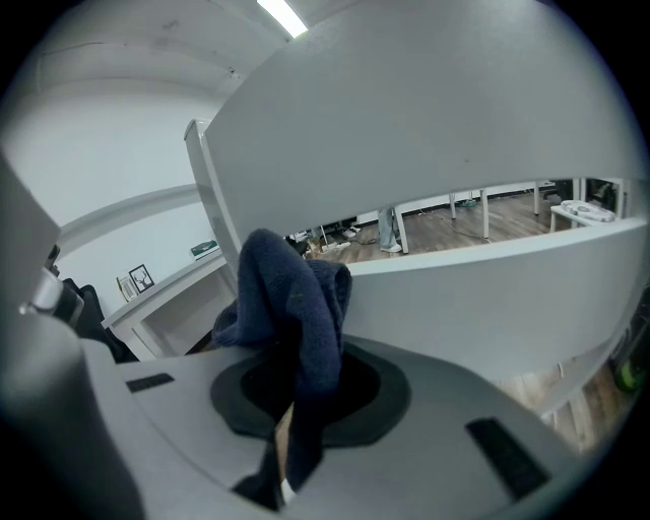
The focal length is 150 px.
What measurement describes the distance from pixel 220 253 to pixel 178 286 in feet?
0.731

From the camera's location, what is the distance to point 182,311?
1.127 metres

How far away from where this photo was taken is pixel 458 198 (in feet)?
6.981

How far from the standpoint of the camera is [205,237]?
1422mm

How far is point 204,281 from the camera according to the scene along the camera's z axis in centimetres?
136.1

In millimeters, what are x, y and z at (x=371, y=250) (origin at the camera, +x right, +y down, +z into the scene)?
(667, -118, 1910)

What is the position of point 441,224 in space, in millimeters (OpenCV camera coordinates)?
(1668, -473, 1760)

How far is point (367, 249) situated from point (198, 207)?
6.812 ft

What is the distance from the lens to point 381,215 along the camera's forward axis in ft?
5.246

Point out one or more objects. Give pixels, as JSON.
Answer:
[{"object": "cloth", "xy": [295, 305]}]

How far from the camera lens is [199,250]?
72.2 centimetres

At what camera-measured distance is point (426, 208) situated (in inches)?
97.37

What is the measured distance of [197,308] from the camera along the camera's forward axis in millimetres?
1255

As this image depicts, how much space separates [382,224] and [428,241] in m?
0.557
